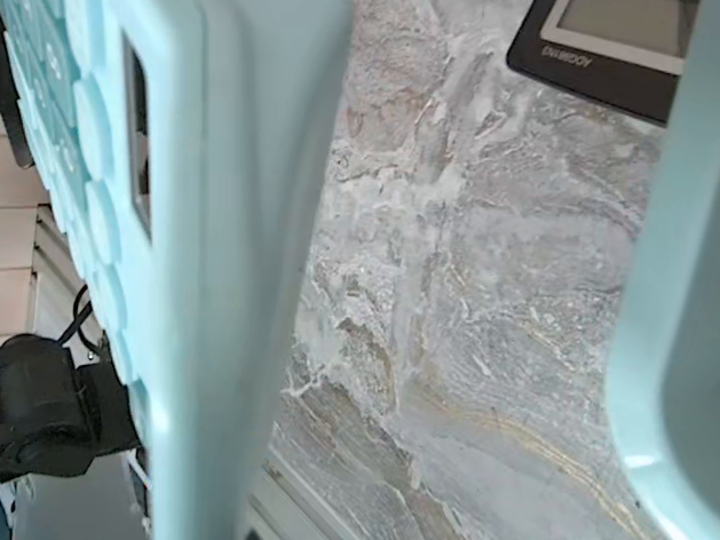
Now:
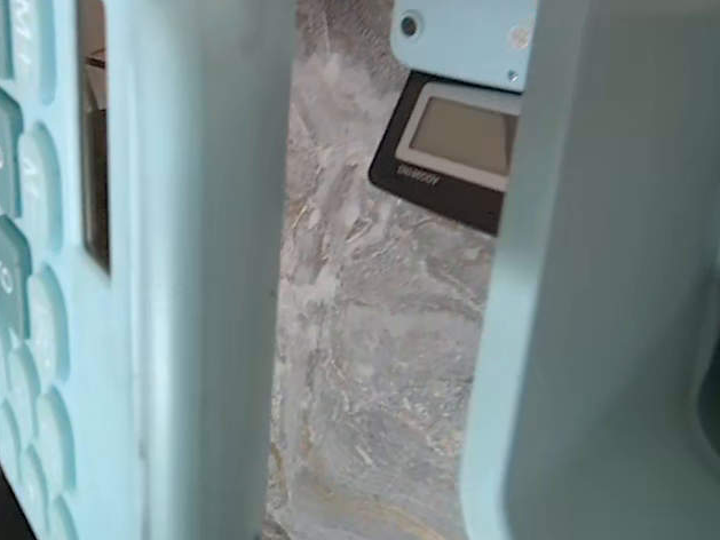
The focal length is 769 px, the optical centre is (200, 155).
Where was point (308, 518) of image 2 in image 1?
[416, 426]
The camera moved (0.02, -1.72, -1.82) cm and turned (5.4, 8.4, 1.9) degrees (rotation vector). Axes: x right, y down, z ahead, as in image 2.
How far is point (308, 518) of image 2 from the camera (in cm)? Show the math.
Same point in image 1: (416, 426)
Lens distortion: small, but non-square pixels can throw off triangulation
Estimated depth ≈ 41.9 cm
